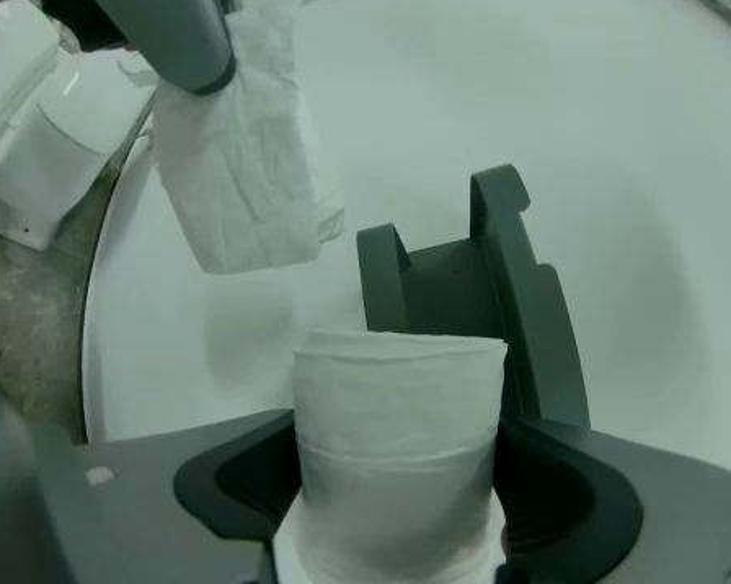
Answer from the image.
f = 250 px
The z-distance from the camera to pixel <369, 265> is 0.128 m.
Measured from the camera, pixel <568, 464> is 0.037 m away.
The actual distance between pixel <496, 149> and pixel <369, 265> is close to 0.182 m.
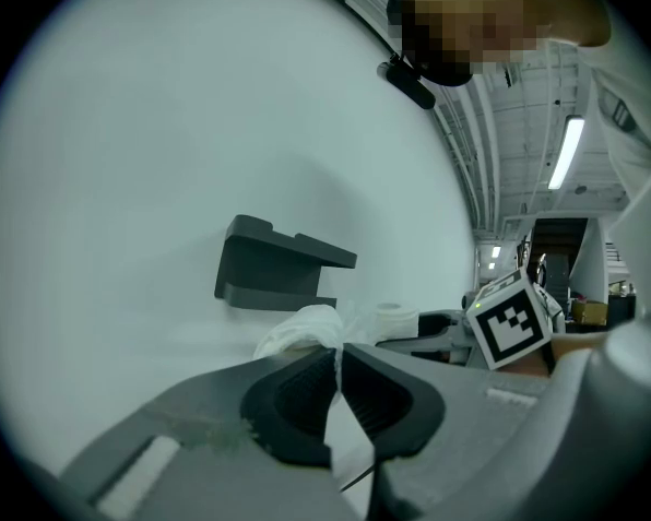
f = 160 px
The z-distance from the camera to pixel <308, 218> is 0.291 m.
Measured from the camera, pixel <326, 356> is 0.090 m away.
The actual distance between pixel <332, 127> and pixel <448, 167> is close to 1.507 m.
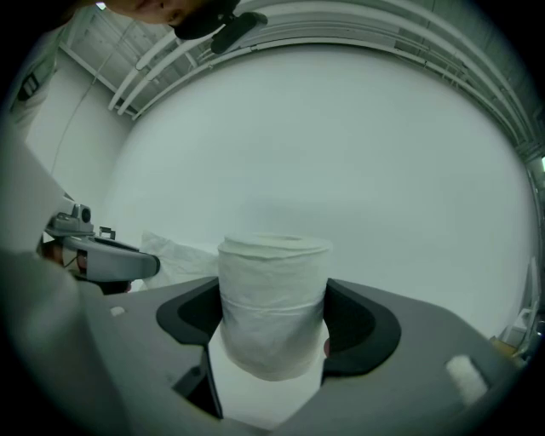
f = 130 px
The z-distance from the camera to pixel <221, 202> is 0.343 m.
Measured from the camera, pixel <340, 136> is 0.310 m away.
The actual distance between pixel <351, 134> and pixel <221, 202> is close to 0.424 m.
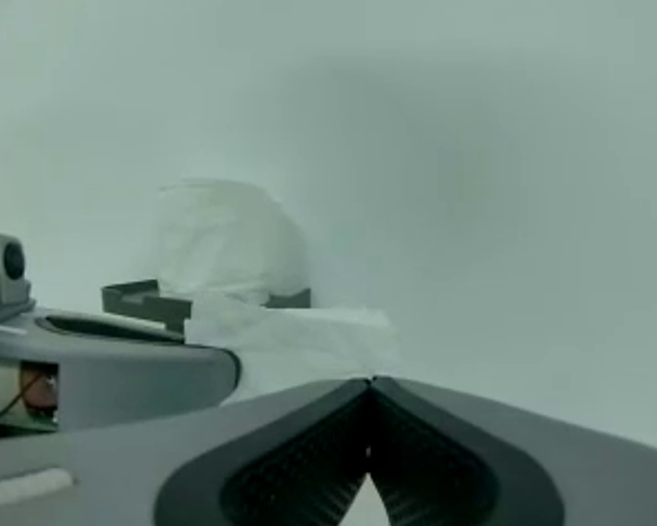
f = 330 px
The z-distance from the camera to pixel <214, 223> is 0.254 m.
Measured from the camera, pixel <85, 287> is 0.399 m away.
The actual distance between pixel <143, 409> and pixel <214, 223> is close to 0.158 m.
